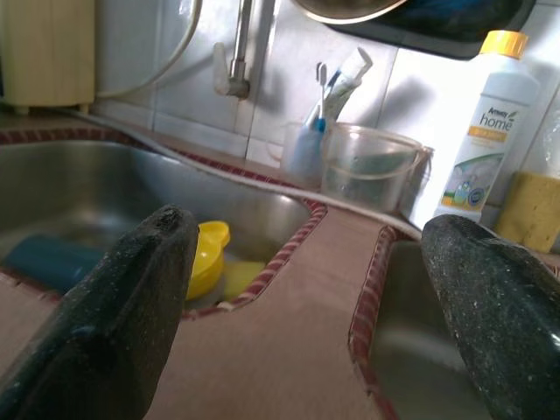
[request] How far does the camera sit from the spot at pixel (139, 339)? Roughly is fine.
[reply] 6 cm.
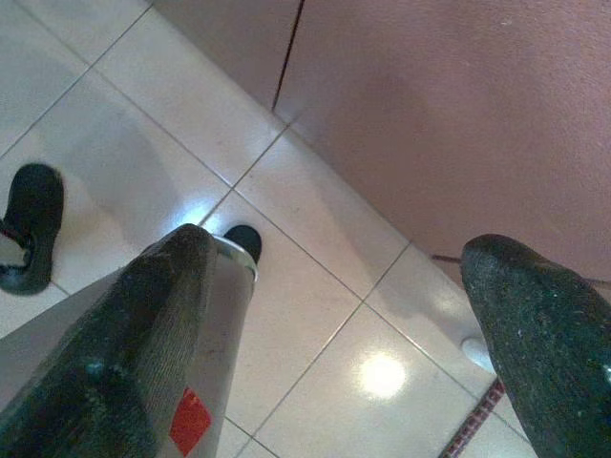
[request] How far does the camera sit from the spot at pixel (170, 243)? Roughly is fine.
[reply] 8 cm.
